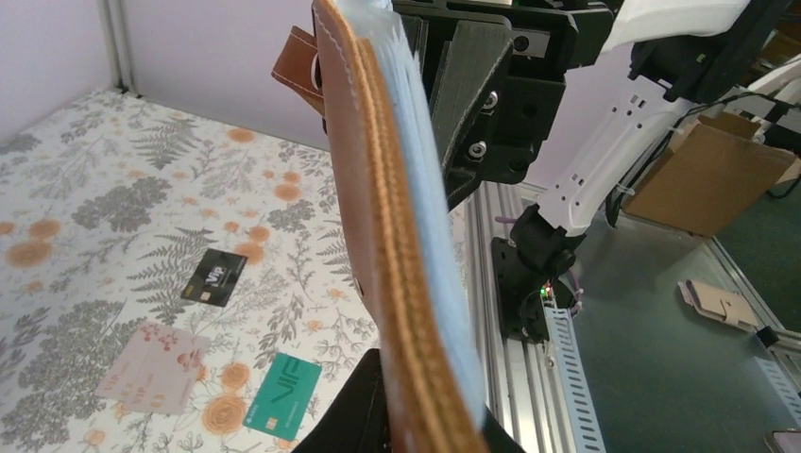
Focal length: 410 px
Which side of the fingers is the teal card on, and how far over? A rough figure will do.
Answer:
left 13 cm
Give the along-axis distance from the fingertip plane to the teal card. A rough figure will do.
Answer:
22 cm
